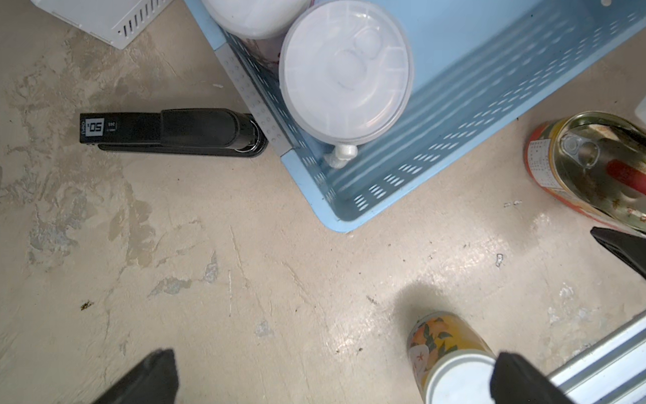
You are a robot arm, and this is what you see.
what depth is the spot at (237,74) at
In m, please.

0.218 metres

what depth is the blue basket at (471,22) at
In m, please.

0.279 metres

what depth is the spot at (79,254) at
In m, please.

0.325 metres

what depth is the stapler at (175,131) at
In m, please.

0.254 metres

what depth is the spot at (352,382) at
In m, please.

0.321 metres

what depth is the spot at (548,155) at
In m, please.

0.254 metres

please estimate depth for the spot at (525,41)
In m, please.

0.278 metres

